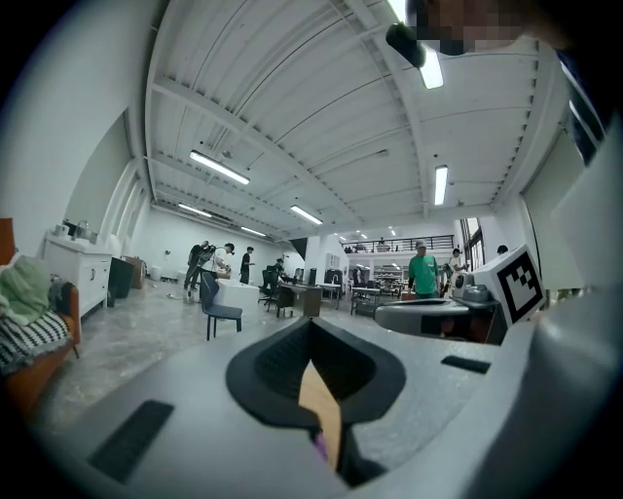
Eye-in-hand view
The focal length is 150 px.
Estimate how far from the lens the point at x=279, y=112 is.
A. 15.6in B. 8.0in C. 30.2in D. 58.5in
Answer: D.
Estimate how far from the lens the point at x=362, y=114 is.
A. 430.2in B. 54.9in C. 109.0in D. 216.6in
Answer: B.
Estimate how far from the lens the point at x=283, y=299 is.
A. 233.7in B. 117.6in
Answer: B.
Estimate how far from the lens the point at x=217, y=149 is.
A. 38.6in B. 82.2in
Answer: B.
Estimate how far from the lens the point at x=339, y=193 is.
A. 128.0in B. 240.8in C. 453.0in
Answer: A.
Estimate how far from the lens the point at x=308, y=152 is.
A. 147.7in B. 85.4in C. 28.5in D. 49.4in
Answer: B.
